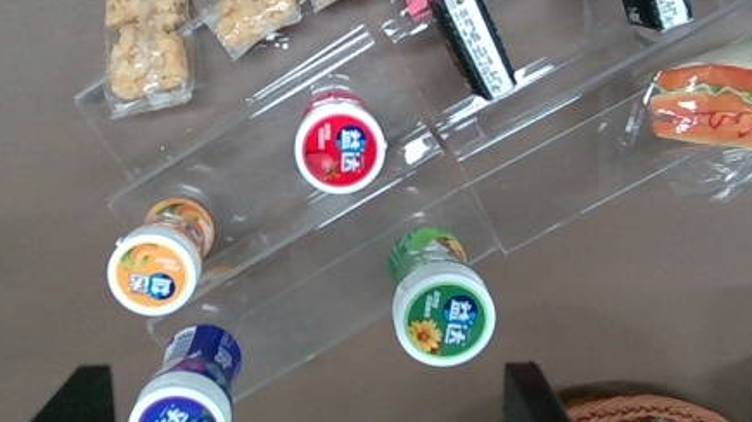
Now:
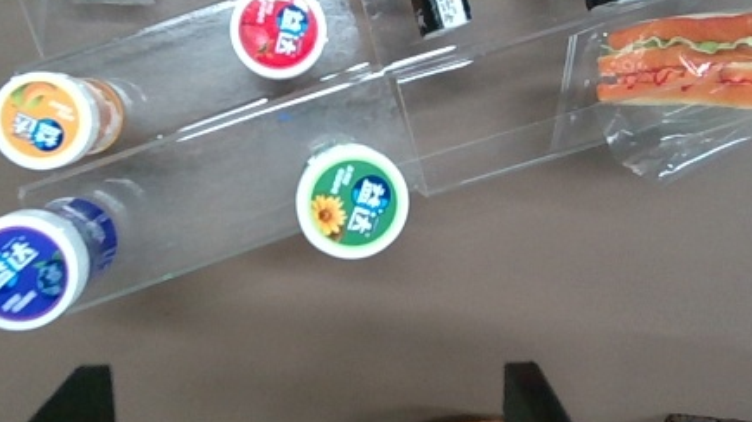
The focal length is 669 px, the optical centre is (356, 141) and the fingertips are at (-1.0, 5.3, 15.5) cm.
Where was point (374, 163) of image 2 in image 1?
[458, 285]
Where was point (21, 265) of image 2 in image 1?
out of view
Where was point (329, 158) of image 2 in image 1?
[416, 287]
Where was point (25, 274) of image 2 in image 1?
out of view
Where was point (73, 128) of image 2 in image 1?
[181, 276]
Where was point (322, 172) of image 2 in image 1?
[413, 300]
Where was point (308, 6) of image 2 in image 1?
[362, 121]
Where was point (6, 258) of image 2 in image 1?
out of view
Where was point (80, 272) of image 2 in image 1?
[227, 421]
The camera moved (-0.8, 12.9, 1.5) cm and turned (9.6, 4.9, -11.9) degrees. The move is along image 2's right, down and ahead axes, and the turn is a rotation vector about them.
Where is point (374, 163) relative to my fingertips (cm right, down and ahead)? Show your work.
Same point in image 1: (458, 285)
Lens distortion: small
With the camera's turn undone = (458, 285) rotated by (-9.6, -4.9, 11.9) degrees = (359, 419)
Disparity in y = 419 - 163 = 256 px
Pixels from centre = 419 - 141 = 278 px
Depth = (focal length * move down - pixels from centre * move ahead) / disparity = (669 * 12.9 - 278 * 1.5) / 256 = (8630.1 - 417) / 256 = 8213.1 / 256 = 32.1 cm
Right of the camera = (x - centre x) * depth / focal length = (374 - 356) * 32.1 / 669 = 0.9 cm
Down from the camera = (y - centre y) * depth / focal length = (163 - 141) * 32.1 / 669 = 1.1 cm
Offset = (right, down, depth) - fingertips = (0.9, 1.1, 32.1) - (-1.0, 5.3, 15.5) = (1.9, -4.2, 16.6) cm
Between the fingers? no
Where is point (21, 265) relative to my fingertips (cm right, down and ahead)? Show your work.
Same point in image 1: out of view, so can't triangulate
Estimated depth ~ 30.8 cm
Right of the camera ~ -15.6 cm
Down from the camera ~ 5.8 cm
Offset = (right, down, depth) - fingertips = (-15.6, 5.8, 30.8) - (-1.0, 5.3, 15.5) = (-14.6, 0.5, 15.3) cm
Between the fingers? no
